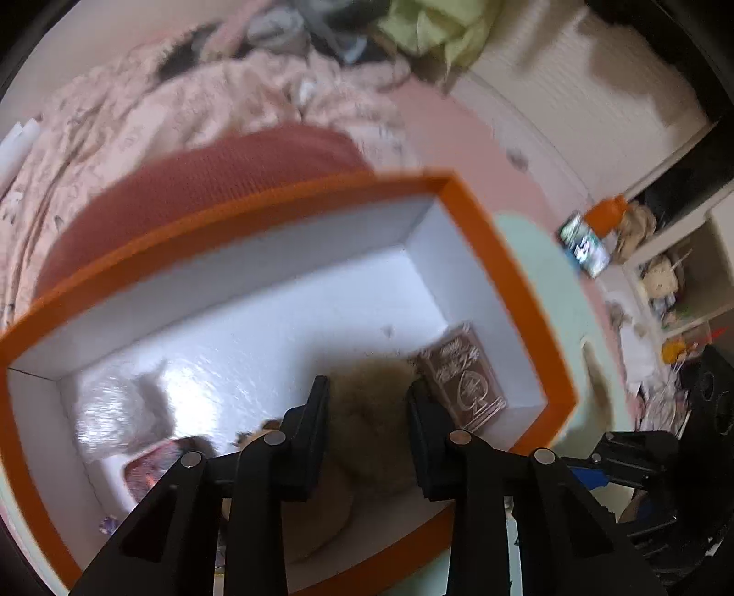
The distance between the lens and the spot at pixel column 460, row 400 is 12.5 cm.
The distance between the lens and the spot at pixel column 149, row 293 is 8.8 cm.
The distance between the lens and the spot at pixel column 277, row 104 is 30.0 cm.
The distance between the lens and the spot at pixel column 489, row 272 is 12.3 cm.
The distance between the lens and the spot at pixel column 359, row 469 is 10.7 cm.
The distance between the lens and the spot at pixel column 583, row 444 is 16.7 cm.
